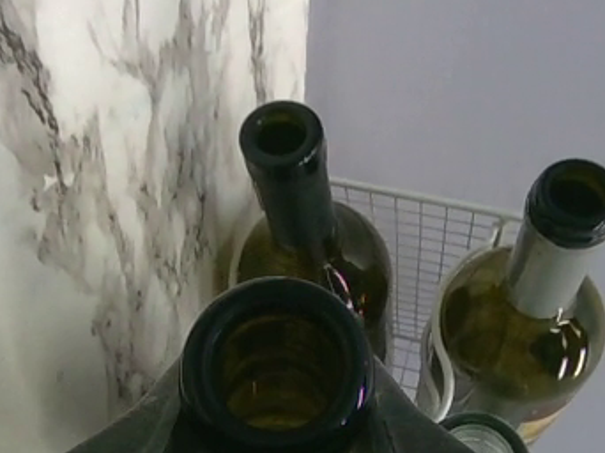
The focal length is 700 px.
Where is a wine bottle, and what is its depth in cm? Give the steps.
Position in the image: (517, 326)
Edges: (453, 273), (603, 314)
Apparent size = sqrt((603 - 453)**2 + (314 - 273)**2) = 156 px
Real size ~ 6.7 cm
Depth = focal length * real size / apparent size = 700 * 6.7 / 156 = 30.1 cm
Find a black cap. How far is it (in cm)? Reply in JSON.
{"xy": [572, 207], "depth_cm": 21.8}
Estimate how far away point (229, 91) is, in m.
0.302
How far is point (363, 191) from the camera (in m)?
0.349
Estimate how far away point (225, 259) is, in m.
0.345
